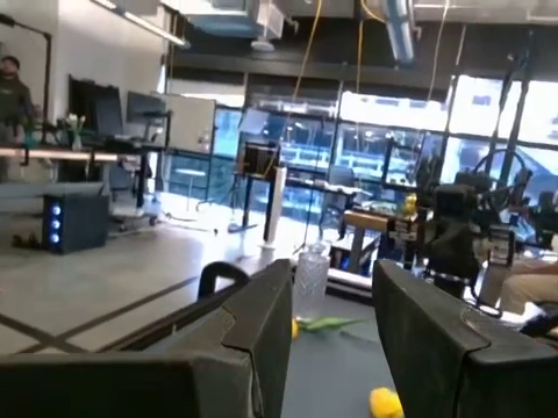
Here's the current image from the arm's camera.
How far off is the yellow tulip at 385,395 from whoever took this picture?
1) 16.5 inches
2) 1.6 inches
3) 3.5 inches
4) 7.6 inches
1)
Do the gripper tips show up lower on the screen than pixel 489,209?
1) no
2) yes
2)
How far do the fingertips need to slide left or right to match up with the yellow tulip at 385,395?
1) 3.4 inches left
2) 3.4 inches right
2)
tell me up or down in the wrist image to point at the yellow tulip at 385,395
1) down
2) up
1)
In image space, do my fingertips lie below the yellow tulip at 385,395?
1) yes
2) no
2)
